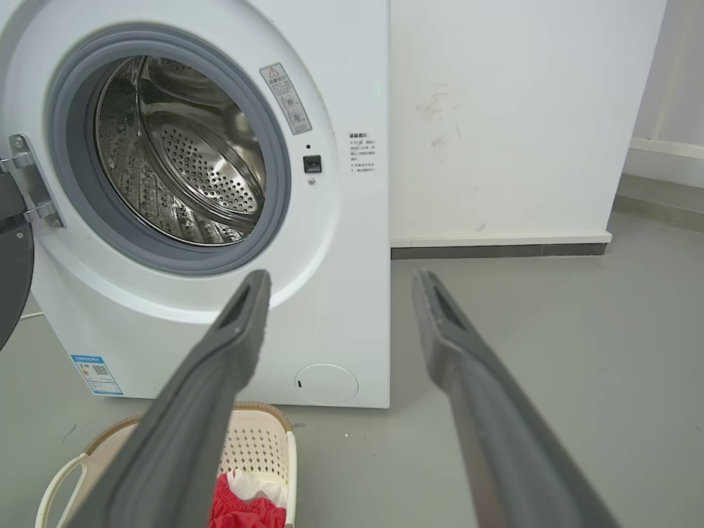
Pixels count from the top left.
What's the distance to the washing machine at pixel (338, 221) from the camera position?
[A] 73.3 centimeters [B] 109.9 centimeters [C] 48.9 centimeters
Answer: C
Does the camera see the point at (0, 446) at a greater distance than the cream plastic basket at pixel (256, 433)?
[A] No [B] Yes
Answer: B
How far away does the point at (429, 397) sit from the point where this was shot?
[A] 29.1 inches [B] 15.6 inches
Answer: A
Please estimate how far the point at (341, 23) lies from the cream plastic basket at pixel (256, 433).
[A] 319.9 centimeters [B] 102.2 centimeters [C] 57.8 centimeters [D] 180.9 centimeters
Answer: C
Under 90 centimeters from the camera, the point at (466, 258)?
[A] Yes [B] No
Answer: B
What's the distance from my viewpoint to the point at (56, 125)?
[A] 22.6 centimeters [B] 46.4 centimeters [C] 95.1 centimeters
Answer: B
